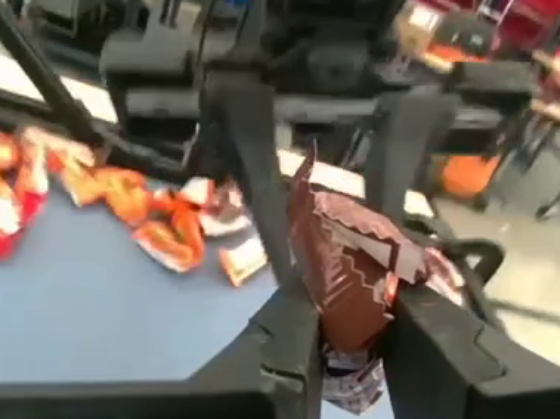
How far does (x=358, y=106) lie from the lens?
0.673 ft

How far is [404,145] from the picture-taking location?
19.3cm

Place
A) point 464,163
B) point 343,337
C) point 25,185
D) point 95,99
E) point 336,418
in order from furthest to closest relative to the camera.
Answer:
point 464,163
point 95,99
point 25,185
point 336,418
point 343,337

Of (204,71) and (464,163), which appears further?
(464,163)

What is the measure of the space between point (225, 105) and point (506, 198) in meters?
3.785

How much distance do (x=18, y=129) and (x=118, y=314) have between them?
0.263 m

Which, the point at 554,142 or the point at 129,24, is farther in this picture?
the point at 554,142

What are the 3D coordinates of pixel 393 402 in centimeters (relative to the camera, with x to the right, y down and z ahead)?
(2.2, 3.7, 9.0)

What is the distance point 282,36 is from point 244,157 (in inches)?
2.29

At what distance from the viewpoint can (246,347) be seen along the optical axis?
6.7 centimetres

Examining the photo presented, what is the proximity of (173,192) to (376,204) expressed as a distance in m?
0.378

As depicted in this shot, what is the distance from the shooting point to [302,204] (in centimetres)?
9.5

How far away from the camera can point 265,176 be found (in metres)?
0.184

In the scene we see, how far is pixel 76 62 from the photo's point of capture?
232.6 cm

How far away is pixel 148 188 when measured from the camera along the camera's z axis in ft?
1.818

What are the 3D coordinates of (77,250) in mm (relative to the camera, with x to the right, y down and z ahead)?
(-183, 37, 446)

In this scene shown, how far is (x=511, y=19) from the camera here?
4115 millimetres

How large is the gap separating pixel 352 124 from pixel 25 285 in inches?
12.47

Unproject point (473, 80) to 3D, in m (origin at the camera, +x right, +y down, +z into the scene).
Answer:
(0.083, -0.056, 0.199)

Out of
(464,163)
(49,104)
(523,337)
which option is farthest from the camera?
(464,163)

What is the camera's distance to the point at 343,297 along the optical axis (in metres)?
0.087

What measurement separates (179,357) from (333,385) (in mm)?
322

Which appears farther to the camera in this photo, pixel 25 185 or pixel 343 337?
pixel 25 185
